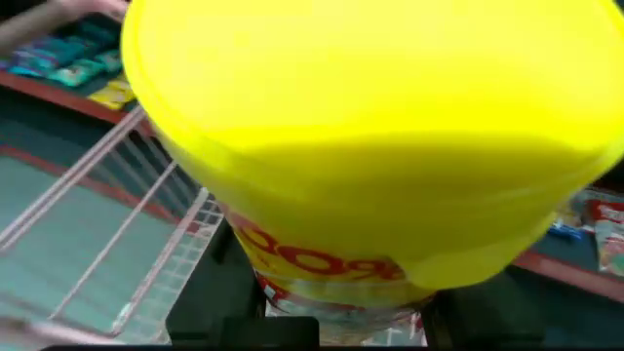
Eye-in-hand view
Input: I need the actual distance from the spot at pixel (58, 43) to the spot at pixel (39, 142), not the on-screen one.
Output: approx. 517 mm
Input: Give the depth of the spot at pixel (615, 271) relative to the camera.
Output: approx. 596 mm
Input: what is distance between the spot at pixel (84, 166) and the spot at pixel (77, 79)
Output: approx. 679 mm
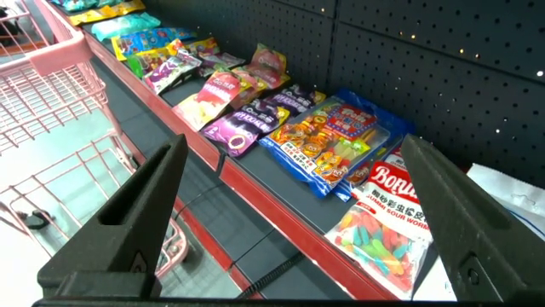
Input: I need the actual distance from the spot at pixel (357, 256) to the spot at pixel (331, 64), not the on-screen one.
Output: approx. 396 mm
Input: Give the depth of the spot at pixel (446, 101) relative to the camera.
Output: approx. 460 mm
Input: what is distance between the spot at pixel (446, 101) and the spot at pixel (383, 135)
Output: approx. 110 mm
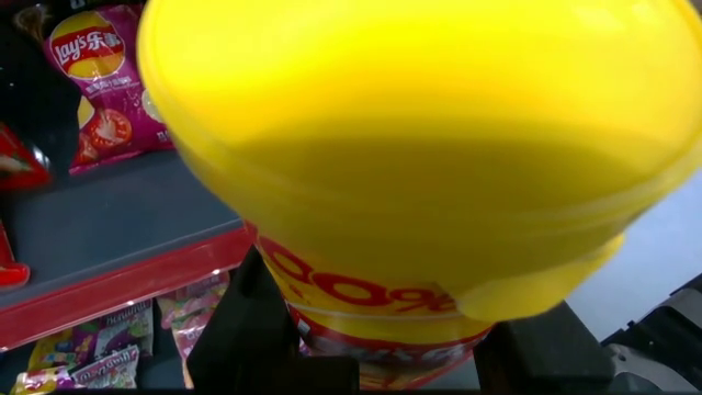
Input: I need the actual distance from the spot at pixel (148, 365) to the spot at pixel (89, 334), not the on-screen one.
Output: approx. 151 mm
Input: Give the depth of the spot at pixel (148, 365) relative to the camera.
Output: approx. 653 mm
Input: what is distance between the spot at pixel (112, 214) and the spot at pixel (204, 314)
Output: approx. 368 mm
